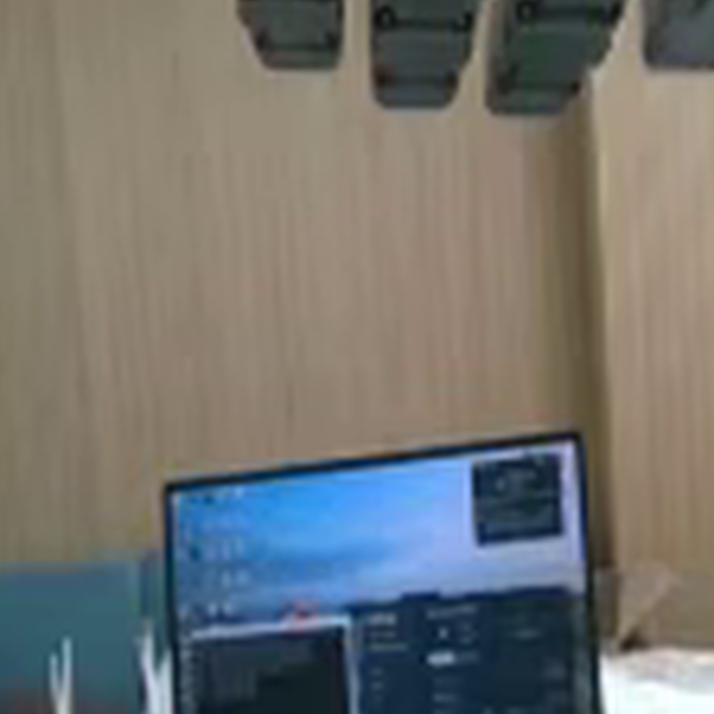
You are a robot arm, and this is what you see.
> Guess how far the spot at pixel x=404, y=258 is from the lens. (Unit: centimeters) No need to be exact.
~282 centimeters
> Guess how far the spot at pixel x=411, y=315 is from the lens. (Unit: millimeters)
~2821 millimeters
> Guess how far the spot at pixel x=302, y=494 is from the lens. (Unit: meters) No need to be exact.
~1.13 meters
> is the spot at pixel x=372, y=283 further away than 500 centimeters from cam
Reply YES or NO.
NO
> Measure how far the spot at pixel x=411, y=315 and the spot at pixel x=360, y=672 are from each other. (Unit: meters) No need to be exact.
~1.79 meters
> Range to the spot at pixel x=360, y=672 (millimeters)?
~1086 millimeters
